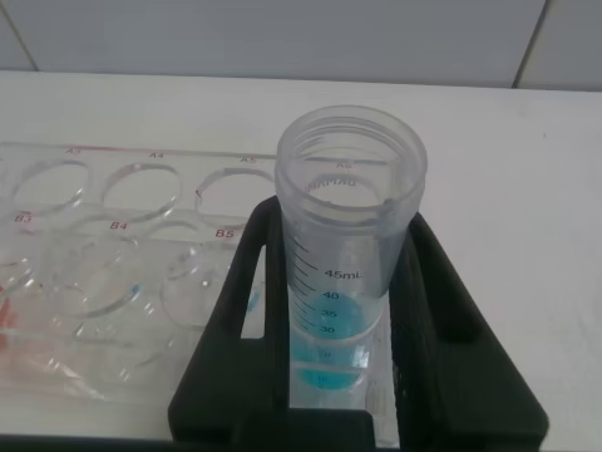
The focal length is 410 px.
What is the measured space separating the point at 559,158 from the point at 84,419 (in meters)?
0.296

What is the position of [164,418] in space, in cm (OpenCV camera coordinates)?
(-5.4, 7.7, 16.1)

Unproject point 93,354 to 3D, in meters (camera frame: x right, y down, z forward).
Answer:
(-0.091, 0.056, 0.176)

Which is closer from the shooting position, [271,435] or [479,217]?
[271,435]

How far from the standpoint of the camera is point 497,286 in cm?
20.0

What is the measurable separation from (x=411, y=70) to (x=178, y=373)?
26.7cm

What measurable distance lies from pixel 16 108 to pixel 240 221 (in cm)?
21.2

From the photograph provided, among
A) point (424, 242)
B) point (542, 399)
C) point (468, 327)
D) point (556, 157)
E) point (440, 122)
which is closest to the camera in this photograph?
point (468, 327)

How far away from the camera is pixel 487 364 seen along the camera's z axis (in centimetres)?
7.4

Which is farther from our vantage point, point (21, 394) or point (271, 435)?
point (21, 394)

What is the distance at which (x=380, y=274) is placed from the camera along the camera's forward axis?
0.360 feet

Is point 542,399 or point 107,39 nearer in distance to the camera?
point 542,399

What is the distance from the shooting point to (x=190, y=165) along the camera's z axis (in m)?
0.261

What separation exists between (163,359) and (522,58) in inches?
12.18

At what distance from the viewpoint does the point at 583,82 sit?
30.4 centimetres

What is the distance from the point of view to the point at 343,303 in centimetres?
11.5

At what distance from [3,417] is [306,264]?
0.150 m

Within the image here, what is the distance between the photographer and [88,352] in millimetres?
177

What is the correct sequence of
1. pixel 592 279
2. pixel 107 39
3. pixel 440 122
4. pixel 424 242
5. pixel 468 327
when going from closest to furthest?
pixel 468 327 < pixel 424 242 < pixel 592 279 < pixel 440 122 < pixel 107 39

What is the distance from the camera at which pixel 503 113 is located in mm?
289

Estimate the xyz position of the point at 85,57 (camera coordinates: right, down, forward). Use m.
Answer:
(-0.174, -0.136, 0.329)

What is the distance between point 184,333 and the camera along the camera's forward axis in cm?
18.1
